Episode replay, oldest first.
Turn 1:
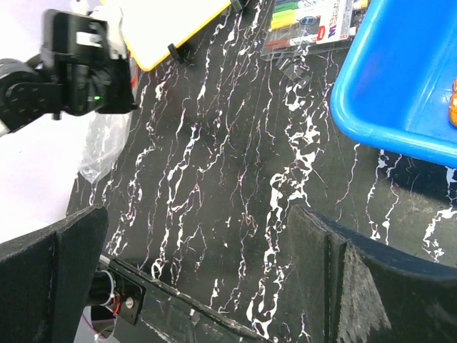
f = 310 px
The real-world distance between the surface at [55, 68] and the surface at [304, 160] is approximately 32.7 cm.
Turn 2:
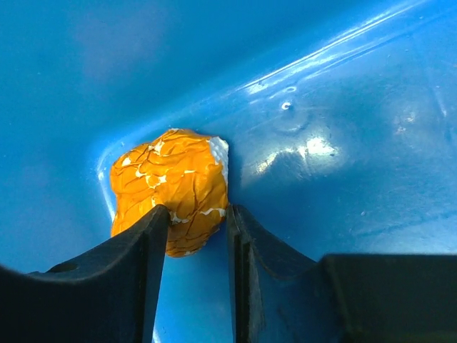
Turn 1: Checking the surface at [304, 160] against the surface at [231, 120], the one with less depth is the surface at [304, 160].
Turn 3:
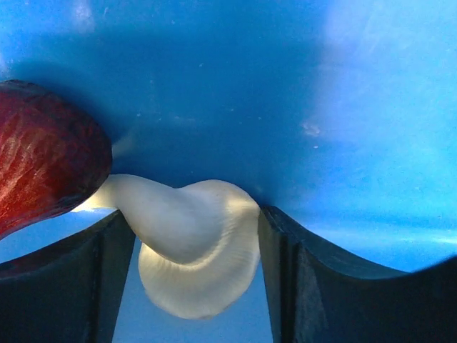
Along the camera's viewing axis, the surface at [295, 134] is 12.0 cm out.
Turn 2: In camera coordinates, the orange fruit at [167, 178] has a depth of 14.4 cm.
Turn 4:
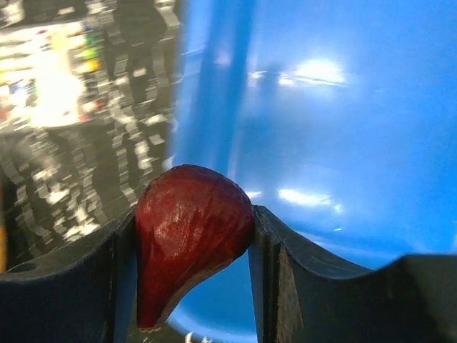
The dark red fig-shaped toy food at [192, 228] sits 11.1 cm from the camera.
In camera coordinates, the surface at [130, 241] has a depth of 12.0 cm.
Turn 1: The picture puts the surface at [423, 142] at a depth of 23.1 cm.
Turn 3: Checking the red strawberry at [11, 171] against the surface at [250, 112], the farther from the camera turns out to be the surface at [250, 112].
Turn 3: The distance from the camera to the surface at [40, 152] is 8.8 cm.
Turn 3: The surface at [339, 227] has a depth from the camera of 16.1 cm.
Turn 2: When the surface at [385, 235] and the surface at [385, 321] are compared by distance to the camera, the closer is the surface at [385, 321].
